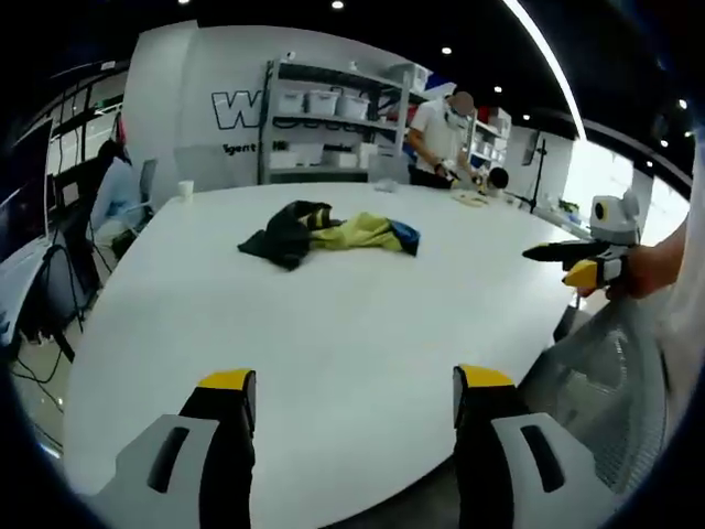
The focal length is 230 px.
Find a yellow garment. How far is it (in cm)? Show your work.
Location: (366, 230)
Edges: (356, 246), (357, 215)
Size in the image = √((357 − 356)² + (246 − 215)²) = 31 px
Actual size ≈ 6.9 cm
Distance from the camera = focal length × actual size ÷ size in the image = 230 × 6.9 ÷ 31 = 51.2 cm
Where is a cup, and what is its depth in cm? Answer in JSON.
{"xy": [187, 184], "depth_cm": 71.4}
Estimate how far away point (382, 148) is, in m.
2.62
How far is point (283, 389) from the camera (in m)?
0.20
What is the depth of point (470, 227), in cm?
78.0
